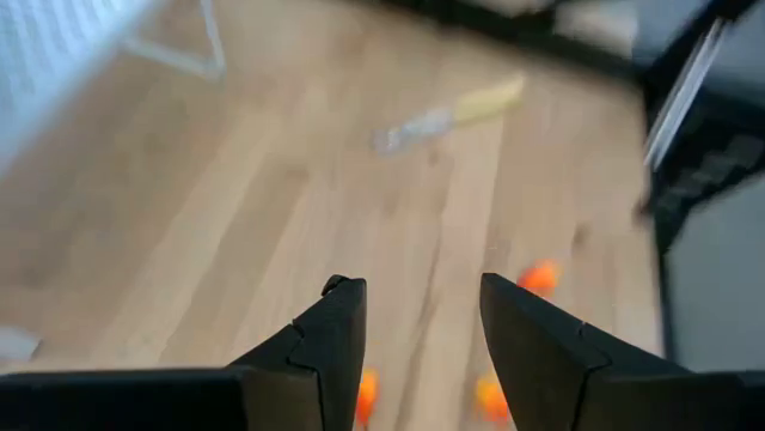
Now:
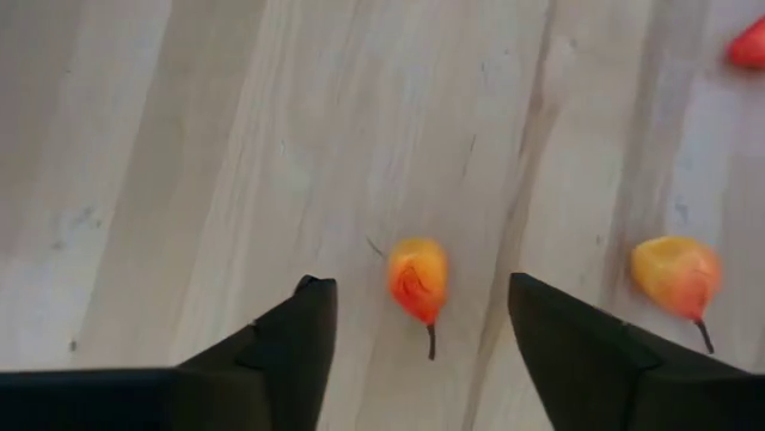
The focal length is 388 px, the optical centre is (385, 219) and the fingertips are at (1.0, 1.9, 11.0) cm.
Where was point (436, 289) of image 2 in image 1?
[371, 400]
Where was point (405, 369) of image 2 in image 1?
out of view
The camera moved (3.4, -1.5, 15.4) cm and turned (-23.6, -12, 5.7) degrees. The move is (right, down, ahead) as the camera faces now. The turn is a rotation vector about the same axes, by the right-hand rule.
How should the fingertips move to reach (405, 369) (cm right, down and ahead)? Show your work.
Same point in image 1: out of view, so can't triangulate
Estimated depth ≈ 17.5 cm
Right of the camera = (x − centre x) × depth / focal length = (405 − 385) × 17.5 / 388 = 0.9 cm
Down from the camera = (y − centre y) × depth / focal length = (369 − 219) × 17.5 / 388 = 6.8 cm
Offset = (right, down, depth) − fingertips = (0.9, 6.8, 17.5) − (1.0, 1.9, 11.0) = (-0.1, 4.9, 6.5) cm
If I closed now, would that point be between the fingertips? no
